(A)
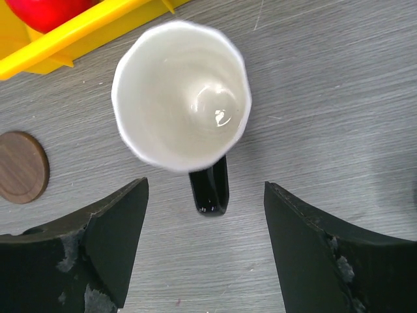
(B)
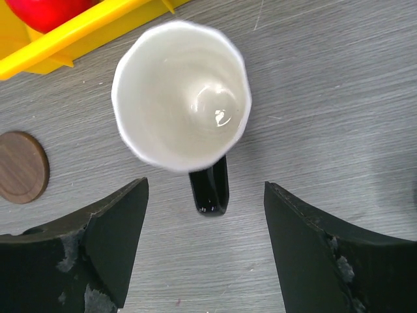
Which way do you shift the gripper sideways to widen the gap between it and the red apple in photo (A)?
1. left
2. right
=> 2. right
